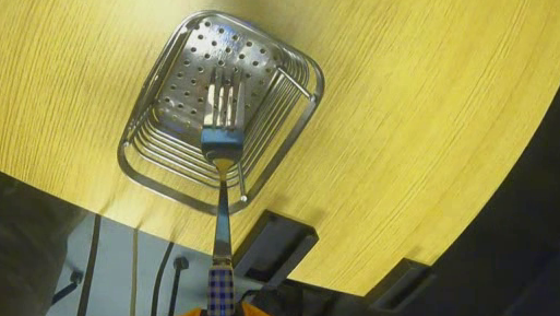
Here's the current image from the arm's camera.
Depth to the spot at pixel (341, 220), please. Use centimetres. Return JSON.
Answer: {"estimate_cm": 33.0}
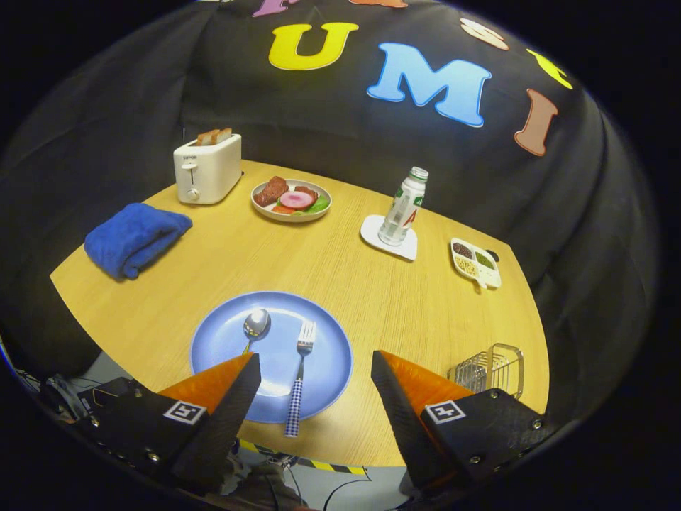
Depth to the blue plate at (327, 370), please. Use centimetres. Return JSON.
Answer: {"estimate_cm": 26.1}
